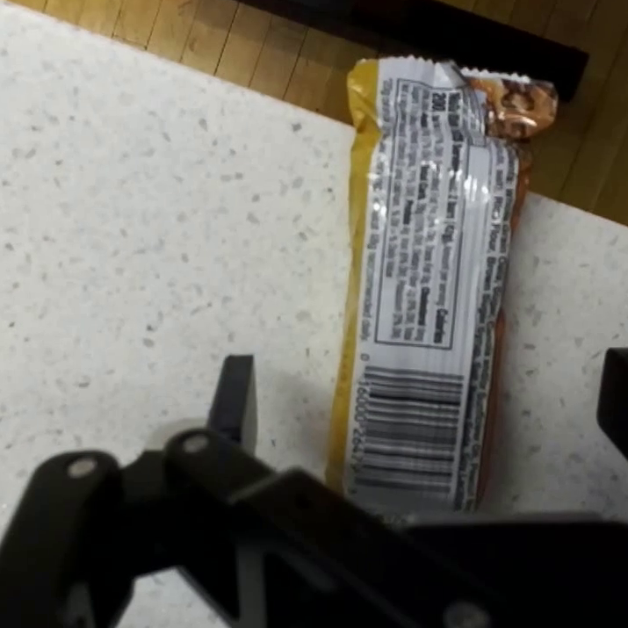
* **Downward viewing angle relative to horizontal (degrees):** 83°
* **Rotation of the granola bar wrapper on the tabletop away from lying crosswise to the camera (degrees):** 87°
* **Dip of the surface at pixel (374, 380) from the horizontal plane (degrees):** 11°
